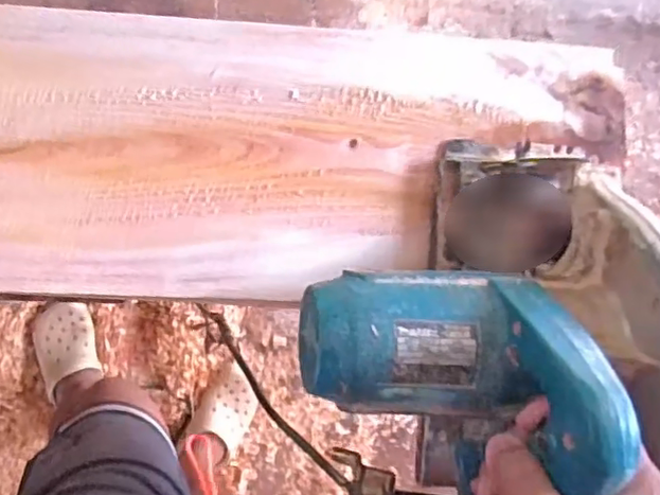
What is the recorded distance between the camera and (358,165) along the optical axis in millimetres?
454

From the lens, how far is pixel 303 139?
17.37 inches

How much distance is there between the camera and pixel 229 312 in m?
1.215

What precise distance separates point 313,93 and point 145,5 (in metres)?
0.157

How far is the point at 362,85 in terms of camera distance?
17.76 inches

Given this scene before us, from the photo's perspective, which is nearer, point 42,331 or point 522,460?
point 522,460

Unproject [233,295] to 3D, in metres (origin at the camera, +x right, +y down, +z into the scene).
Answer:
(-0.070, 0.034, 0.438)

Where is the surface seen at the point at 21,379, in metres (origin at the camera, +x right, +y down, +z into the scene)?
(-0.584, 0.253, 1.095)

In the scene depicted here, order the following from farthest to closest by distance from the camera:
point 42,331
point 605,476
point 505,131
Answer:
point 42,331, point 505,131, point 605,476

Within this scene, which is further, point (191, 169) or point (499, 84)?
point (499, 84)

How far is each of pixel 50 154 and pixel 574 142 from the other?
1.244 feet

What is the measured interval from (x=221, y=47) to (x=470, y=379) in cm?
27.3

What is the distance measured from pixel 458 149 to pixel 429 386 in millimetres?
177

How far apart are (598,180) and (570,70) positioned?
96 millimetres

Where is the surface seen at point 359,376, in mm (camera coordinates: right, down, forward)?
(16, 77, 378)

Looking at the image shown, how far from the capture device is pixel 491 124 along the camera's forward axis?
18.71 inches

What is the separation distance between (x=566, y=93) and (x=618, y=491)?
0.926 feet

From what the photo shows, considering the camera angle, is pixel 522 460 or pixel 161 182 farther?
pixel 161 182

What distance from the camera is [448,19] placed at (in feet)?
4.131

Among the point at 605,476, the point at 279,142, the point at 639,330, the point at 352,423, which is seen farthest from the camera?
the point at 352,423

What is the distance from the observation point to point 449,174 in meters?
0.462

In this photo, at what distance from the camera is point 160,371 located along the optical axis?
115.5 cm

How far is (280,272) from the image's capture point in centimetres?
44.5
